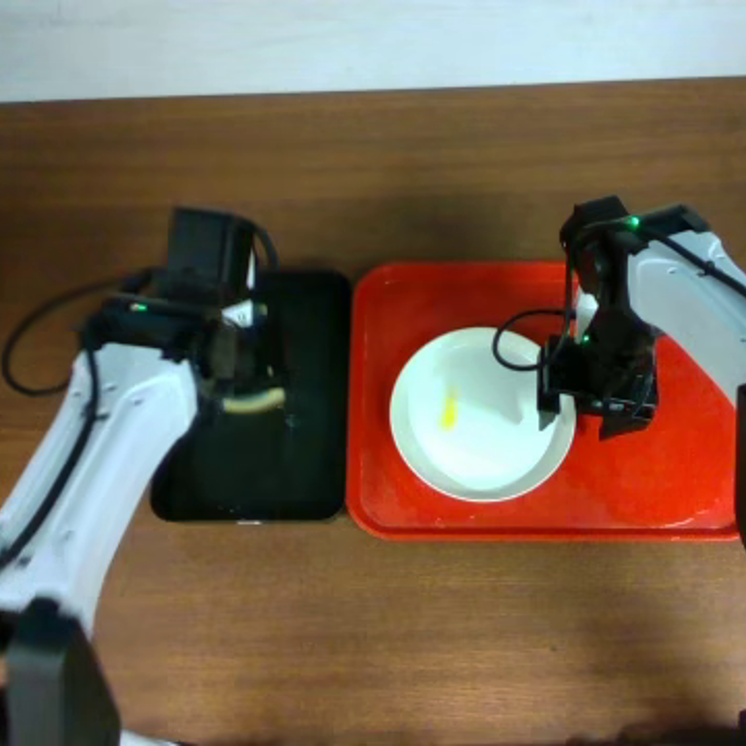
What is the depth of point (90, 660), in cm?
43.9
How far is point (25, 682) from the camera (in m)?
0.420
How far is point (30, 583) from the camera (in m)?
0.438
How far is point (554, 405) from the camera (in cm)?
84.5
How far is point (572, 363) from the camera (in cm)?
84.3
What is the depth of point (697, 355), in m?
0.628
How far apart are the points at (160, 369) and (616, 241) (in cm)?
33.4
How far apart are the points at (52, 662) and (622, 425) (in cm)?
57.4
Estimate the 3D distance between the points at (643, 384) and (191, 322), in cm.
42.7
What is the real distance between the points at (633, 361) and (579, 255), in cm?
10.0
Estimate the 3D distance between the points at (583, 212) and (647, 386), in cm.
16.9
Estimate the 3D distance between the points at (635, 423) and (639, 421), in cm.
0.5
